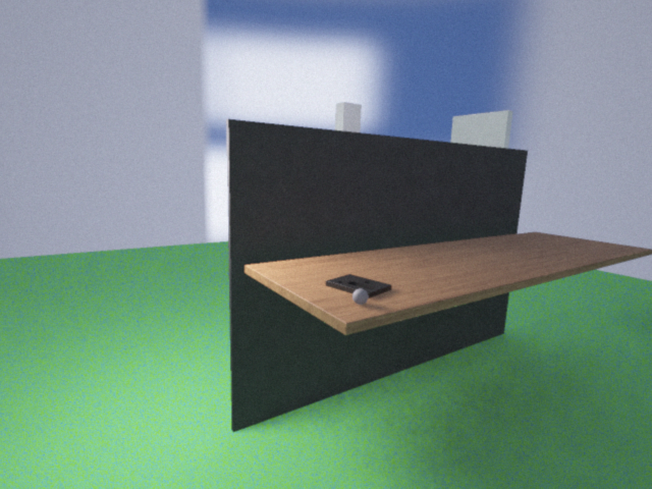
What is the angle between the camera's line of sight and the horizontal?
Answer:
11°.
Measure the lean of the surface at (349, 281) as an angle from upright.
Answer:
87°.
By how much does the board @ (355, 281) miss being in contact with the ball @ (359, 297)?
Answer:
3.2 centimeters.
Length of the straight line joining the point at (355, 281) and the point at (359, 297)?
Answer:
16.6 centimeters.
